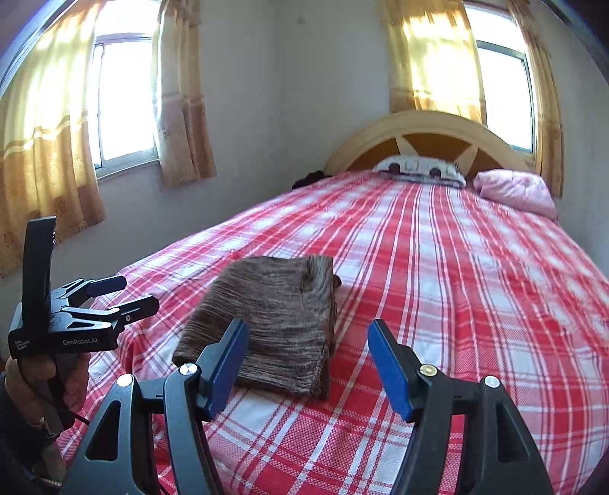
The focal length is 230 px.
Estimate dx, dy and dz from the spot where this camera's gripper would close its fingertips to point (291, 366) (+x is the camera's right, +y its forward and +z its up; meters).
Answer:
(-0.020, 0.121, -0.083)

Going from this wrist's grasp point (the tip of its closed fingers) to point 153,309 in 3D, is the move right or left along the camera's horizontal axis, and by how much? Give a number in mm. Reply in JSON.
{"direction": "left", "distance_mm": 137}

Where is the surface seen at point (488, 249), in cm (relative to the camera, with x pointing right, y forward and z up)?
(50.7, 51.5, 3.4)

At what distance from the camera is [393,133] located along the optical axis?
156.0 centimetres

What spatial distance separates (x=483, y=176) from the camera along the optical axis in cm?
108.6

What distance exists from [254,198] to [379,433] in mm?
2008

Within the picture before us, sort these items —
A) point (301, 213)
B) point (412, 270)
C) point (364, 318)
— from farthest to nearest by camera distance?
point (301, 213)
point (412, 270)
point (364, 318)

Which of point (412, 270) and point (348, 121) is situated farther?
point (348, 121)

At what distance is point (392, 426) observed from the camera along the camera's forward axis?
189 mm

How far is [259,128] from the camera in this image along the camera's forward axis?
1804mm

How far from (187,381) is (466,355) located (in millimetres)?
329

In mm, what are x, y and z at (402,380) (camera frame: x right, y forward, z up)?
(36, 76, -45)

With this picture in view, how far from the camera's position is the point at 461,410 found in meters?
0.06

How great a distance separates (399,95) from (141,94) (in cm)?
184.9

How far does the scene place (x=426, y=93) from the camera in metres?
1.28

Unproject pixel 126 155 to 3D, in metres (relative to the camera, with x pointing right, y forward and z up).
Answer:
(-1.108, 0.997, 0.646)

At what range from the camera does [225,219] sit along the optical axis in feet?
5.66

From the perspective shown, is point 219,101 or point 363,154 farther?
point 363,154

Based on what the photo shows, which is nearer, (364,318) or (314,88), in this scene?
(364,318)

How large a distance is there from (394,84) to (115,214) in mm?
2138

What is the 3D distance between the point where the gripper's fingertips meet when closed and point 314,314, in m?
0.17

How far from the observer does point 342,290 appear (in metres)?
0.41

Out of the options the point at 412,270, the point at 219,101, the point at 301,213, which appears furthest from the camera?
the point at 219,101

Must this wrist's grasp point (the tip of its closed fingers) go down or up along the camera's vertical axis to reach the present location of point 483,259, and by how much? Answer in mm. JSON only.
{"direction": "up", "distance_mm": 42}

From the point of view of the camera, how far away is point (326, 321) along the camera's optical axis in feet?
0.94

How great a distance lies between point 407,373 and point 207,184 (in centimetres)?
172.4

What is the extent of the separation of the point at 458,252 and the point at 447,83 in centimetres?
163.3
